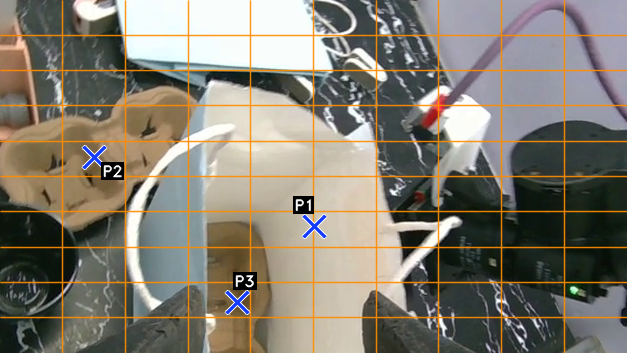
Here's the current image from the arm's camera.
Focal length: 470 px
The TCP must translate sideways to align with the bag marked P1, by 0.9 inches to the right.
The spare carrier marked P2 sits 15.0 inches from the gripper's fingertips.
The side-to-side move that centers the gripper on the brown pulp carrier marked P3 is 2.0 inches to the left.
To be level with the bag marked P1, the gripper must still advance 6.5 inches.
